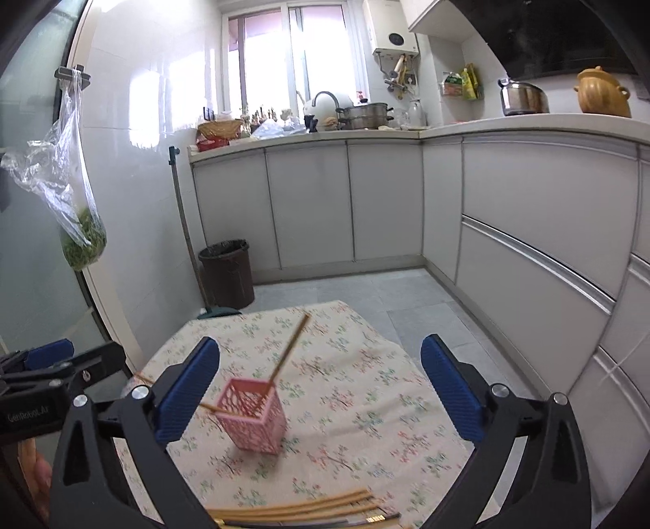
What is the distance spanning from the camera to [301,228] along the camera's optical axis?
1.299 metres

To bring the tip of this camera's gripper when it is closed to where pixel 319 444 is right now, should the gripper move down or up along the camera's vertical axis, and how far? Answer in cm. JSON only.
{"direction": "down", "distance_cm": 22.5}

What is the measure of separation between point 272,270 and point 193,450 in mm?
1139

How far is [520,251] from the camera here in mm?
584

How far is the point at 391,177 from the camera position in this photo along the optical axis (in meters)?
1.207

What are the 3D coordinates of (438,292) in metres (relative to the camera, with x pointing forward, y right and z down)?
(1.163, 0.592, 0.116)

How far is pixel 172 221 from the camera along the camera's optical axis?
943 mm

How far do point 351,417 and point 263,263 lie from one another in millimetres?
1116

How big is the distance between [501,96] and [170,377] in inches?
49.05

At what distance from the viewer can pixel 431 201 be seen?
1168 millimetres

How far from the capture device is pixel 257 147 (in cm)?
110.7

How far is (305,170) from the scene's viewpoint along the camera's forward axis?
1178 millimetres

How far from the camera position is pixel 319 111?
51.48 inches

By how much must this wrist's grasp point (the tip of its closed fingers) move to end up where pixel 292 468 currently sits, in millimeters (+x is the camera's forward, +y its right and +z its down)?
(143, -41, 246)

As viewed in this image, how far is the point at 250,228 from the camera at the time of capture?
4.206 ft

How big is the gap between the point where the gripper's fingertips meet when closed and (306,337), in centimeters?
43.2

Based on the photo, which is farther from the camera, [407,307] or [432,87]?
[432,87]

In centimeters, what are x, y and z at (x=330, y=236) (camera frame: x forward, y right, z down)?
(132.4, 5.3, -17.6)

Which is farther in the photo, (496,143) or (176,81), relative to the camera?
(176,81)

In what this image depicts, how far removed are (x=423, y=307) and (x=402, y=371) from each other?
714 mm

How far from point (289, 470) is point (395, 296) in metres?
1.012

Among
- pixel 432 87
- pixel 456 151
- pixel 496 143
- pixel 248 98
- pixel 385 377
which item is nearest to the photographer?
pixel 385 377

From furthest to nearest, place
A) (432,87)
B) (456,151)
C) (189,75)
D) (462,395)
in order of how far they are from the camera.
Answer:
(432,87) > (189,75) > (456,151) > (462,395)

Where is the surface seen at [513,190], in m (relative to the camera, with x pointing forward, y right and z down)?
(0.567, 0.588, -0.240)

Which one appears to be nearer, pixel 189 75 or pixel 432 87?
pixel 189 75

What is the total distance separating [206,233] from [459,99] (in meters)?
1.807

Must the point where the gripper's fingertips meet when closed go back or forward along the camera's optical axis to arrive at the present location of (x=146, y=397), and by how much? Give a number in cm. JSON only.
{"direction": "back", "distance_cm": 6.9}
